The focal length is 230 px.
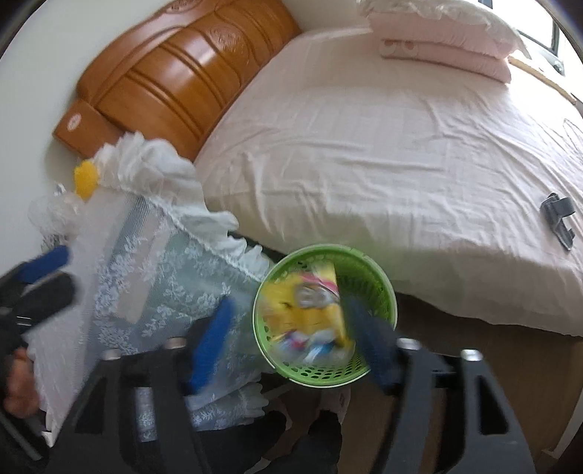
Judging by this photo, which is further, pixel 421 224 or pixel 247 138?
pixel 247 138

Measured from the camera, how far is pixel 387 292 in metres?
0.368

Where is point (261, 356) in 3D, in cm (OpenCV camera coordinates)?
(-7.6, 30.4, 52.5)

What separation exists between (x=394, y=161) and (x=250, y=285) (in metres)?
0.434

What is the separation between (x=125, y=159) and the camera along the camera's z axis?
26.5cm

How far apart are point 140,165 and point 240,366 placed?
1.539 feet

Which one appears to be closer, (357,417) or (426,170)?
(426,170)

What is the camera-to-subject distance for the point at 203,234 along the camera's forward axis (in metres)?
0.337

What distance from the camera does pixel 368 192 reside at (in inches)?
18.90

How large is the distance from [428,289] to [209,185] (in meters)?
0.659

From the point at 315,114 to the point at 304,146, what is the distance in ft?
0.501

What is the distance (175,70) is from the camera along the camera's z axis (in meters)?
0.581

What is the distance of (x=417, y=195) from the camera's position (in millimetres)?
439

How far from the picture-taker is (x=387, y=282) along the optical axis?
0.366 metres

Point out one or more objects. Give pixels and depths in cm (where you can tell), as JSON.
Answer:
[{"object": "yellow cartoon-printed snack bag", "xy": [310, 312]}, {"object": "round green plastic mesh basket", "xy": [380, 283]}, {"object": "bed", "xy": [384, 145], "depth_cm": 52.3}]

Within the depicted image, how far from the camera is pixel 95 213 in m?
0.280

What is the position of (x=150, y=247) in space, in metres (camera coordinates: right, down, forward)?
(-0.185, 0.013, 0.260)

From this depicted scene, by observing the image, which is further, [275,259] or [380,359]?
[275,259]
